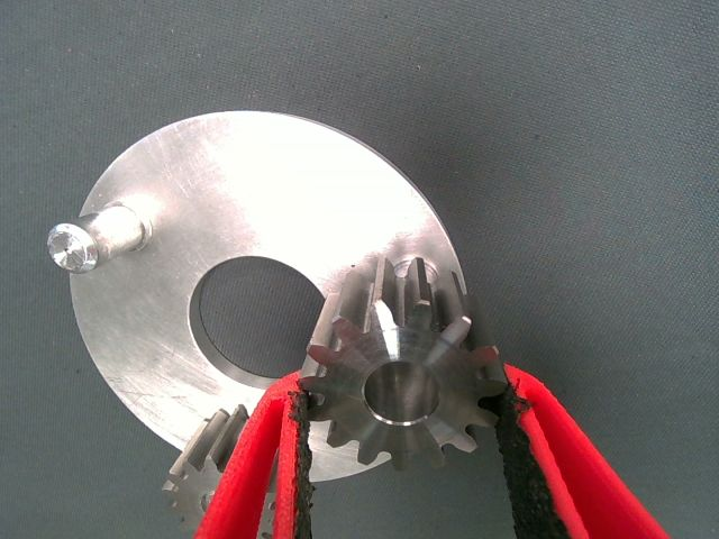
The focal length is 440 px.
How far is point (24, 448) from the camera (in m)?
0.187
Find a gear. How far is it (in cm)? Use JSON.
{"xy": [402, 365], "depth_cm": 8.4}
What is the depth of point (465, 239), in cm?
13.5
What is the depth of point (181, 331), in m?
0.154
